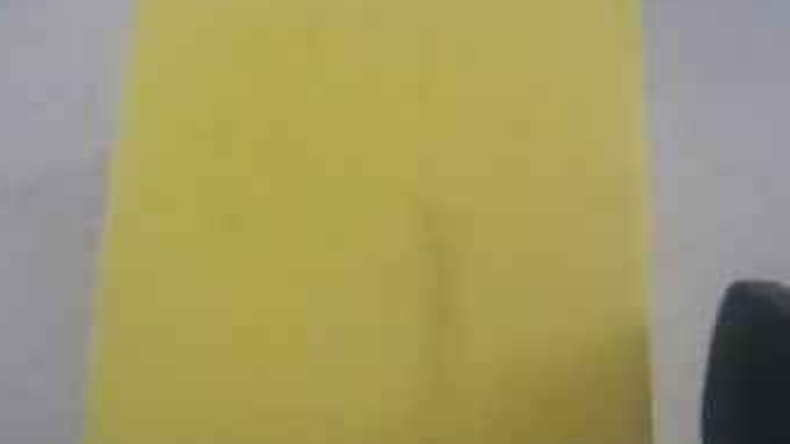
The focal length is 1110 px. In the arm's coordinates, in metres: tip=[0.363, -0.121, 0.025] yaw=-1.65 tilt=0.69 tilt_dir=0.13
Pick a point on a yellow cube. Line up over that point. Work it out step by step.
Yellow cube: pixel (375, 263)
Spot straight below the gripper: (251, 387)
Gap right in the picture ≈ 0.013 m
Gap up in the picture ≈ 0.013 m
Picture right, in the arm's axes = (cos(yaw), sin(yaw)) = (cos(-1.65), sin(-1.65)) = (-0.079, -0.997)
Picture up, in the arm's axes = (-sin(yaw), cos(yaw)) = (0.997, -0.079)
Move = gap right · picture right + gap up · picture up = 0.013 · (-0.079, -0.997) + 0.013 · (0.997, -0.079) = (0.012, -0.014) m
Goal = tip + move = (0.363, -0.121) + (0.012, -0.014) = (0.375, -0.135) m
Distance to move = √(0.012² + (-0.014)²) = 0.018 m
Lined up already (within 0.02 m)? 0.018 < 0.02, so yes
